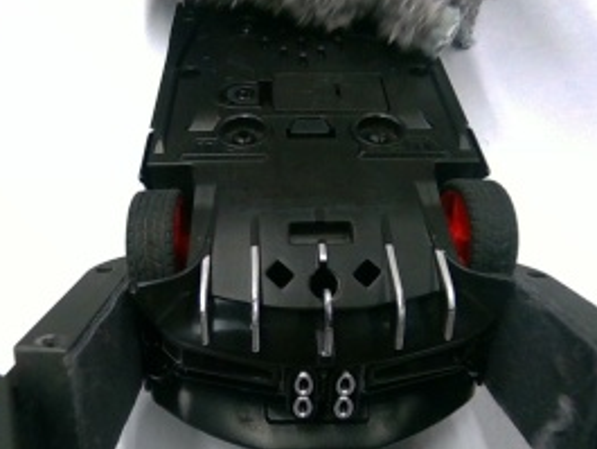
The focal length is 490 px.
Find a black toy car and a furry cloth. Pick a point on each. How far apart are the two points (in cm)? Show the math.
Black toy car: pixel (325, 233), depth ≈ 7.9 cm
Furry cloth: pixel (420, 10), depth ≈ 11.1 cm
Offset across the image ≈ 5.8 cm
Depth offset = 11.1 - 7.9 = 3.2 cm
Total distance = √(offset across the image² + depth offset²) = √(5.8² + 3.2²) = 6.6 cm
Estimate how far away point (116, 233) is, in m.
0.130
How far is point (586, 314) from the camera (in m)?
0.069
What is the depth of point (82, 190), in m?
0.137
